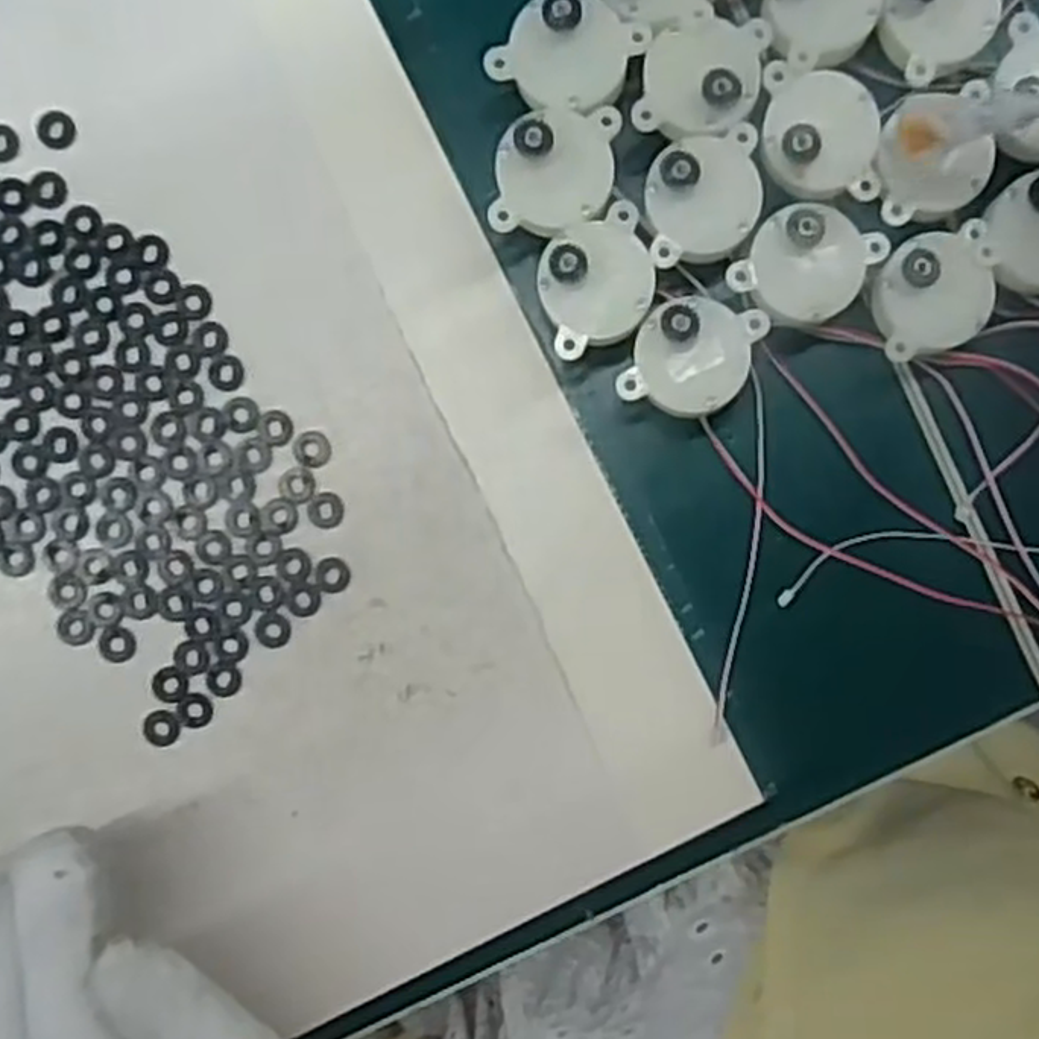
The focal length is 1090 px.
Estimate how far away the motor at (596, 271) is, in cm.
30.8
